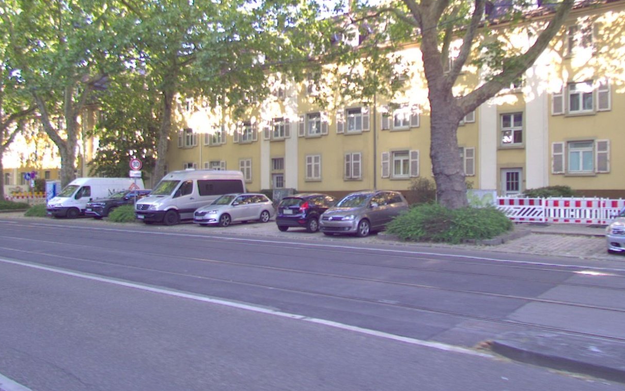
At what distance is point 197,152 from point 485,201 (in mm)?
29619

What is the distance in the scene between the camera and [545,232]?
17.8 m

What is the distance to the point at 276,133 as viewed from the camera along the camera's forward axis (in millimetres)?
38512

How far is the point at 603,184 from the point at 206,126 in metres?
29.5

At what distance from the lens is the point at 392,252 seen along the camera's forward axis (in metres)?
12.1

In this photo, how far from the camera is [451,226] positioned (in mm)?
15399

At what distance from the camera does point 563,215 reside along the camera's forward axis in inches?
874

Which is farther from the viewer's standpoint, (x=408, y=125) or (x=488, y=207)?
(x=408, y=125)

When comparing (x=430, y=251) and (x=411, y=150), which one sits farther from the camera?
(x=411, y=150)

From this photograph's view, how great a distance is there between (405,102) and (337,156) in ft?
19.6

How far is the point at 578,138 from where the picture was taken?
2518 cm

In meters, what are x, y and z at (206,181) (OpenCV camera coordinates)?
(-5.19, -0.70, 25.53)

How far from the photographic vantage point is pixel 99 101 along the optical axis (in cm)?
4515

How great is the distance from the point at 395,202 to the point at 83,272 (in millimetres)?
12415

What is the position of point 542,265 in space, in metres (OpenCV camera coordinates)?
(4.45, 1.31, 9.87)

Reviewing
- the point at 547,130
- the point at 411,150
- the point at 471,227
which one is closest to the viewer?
the point at 471,227

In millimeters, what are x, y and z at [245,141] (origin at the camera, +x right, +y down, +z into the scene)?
(-5210, -4113, 40138)

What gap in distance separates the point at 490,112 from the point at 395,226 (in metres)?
14.1

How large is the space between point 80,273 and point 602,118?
24.2 m

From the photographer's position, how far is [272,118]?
3797cm

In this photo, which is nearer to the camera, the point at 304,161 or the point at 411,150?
the point at 411,150

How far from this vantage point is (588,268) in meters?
9.37

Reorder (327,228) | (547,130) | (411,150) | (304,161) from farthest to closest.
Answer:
1. (304,161)
2. (411,150)
3. (547,130)
4. (327,228)
